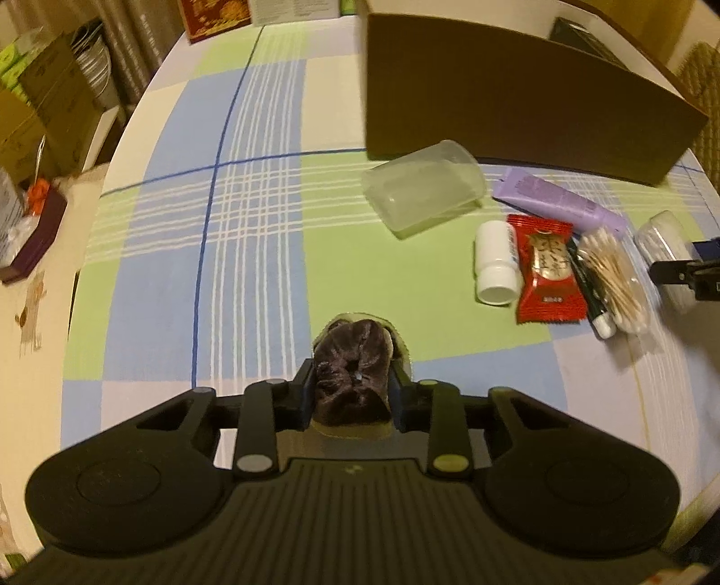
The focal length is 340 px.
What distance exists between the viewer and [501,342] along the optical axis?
0.179m

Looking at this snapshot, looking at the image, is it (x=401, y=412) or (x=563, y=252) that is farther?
(x=563, y=252)

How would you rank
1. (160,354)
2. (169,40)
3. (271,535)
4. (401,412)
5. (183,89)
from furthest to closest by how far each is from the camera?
(169,40)
(183,89)
(160,354)
(401,412)
(271,535)

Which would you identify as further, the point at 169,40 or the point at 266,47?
the point at 169,40

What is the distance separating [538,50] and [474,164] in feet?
0.299

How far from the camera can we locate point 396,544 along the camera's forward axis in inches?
1.62

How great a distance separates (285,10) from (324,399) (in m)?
0.478

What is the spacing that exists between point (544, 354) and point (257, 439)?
0.171 metres

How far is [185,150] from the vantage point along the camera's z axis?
0.790ft

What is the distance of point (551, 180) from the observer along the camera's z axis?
234 mm

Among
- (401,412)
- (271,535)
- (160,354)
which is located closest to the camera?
(271,535)

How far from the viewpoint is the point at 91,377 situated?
16.3cm

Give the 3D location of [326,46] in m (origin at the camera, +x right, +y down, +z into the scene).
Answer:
(-0.036, -0.284, 0.314)

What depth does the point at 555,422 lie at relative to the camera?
7.1 cm

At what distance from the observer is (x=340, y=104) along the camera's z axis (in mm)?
263

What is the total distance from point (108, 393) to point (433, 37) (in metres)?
0.284

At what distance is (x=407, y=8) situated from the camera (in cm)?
25.6

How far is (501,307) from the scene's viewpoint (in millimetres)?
187

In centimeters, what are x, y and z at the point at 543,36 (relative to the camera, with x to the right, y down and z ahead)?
(24.2, -33.0, 28.9)

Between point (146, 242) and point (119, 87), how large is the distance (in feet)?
4.294

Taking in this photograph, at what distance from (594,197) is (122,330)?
373 millimetres

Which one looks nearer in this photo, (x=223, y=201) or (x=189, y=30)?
(x=223, y=201)

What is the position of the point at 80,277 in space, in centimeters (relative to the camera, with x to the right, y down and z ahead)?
(-21.1, -1.1, 19.2)
